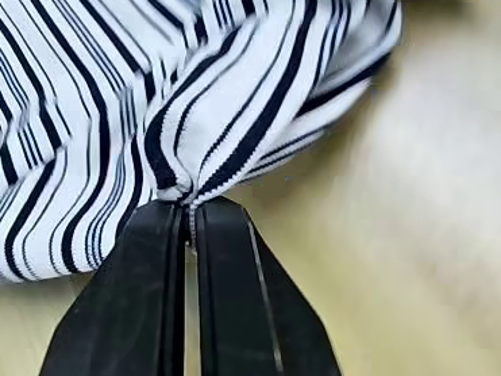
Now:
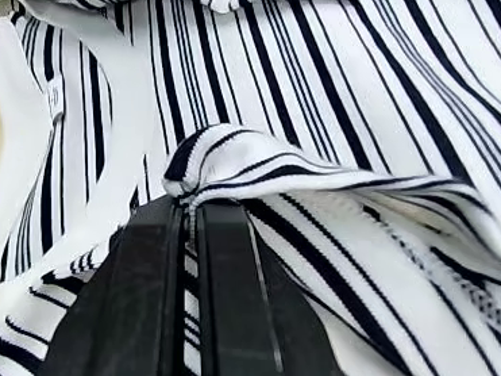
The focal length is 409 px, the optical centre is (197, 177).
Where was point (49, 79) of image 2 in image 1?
out of view
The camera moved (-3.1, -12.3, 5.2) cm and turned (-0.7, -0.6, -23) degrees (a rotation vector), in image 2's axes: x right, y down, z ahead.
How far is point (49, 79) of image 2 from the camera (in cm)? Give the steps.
Match in image 1: out of view, so can't triangulate
Depth ≈ 18.2 cm
